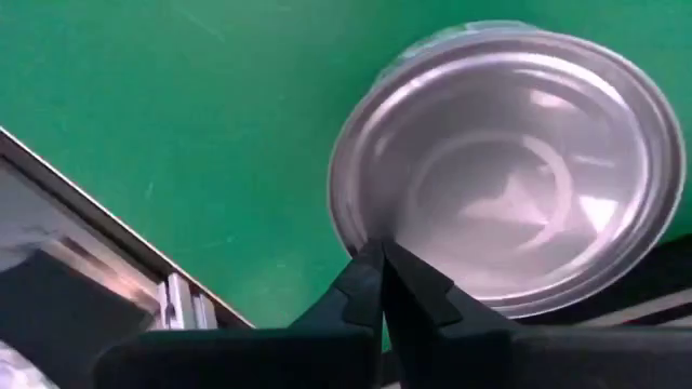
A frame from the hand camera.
- Looking at this photo, what's the depth of the point at (673, 145), in cm? Tell me briefly.
- About 9.3 cm.
- distance from camera to the point at (100, 146), in cm? Tell me briefly.
- Approximately 13.9 cm.
- What's the distance to the silver tin at (508, 172) from the camera position, in cm? Tell me briefly.
- 10.5 cm.
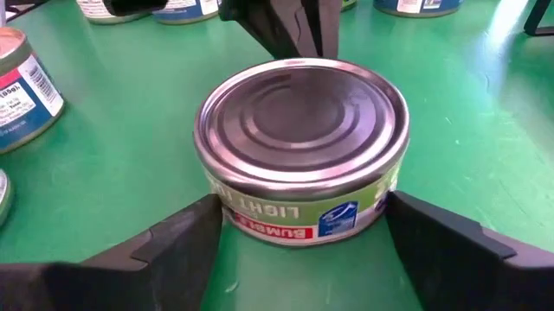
- Looking at this photo, what's the depth of the Bumble Bee tuna tin at (303, 147), in cm? Tell me briefly.
- About 9.4 cm.
- distance from camera to the point at (281, 200), in cm? Tell me briefly.
- Approximately 8.5 cm.
- What's the distance to the point at (438, 63) from the camera position, in cm? Tell me briefly.
- 17.8 cm.
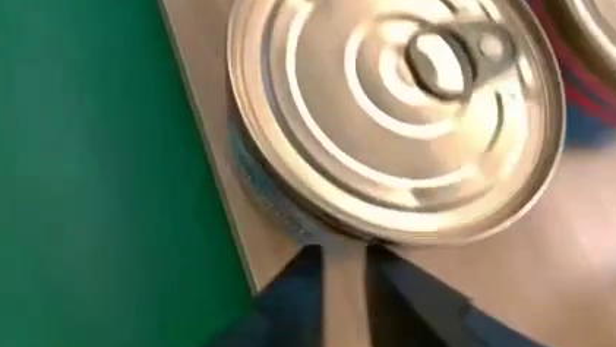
- Looking at this photo, what's the depth of the gold tin at (394, 76), in cm? Tell me briefly.
- About 10.5 cm.
- distance from camera to the point at (92, 220), in cm? Tell me briefly.
- Approximately 16.8 cm.
- What's the distance to the point at (109, 126) from the camera position, in cm? Tell me briefly.
- 18.0 cm.
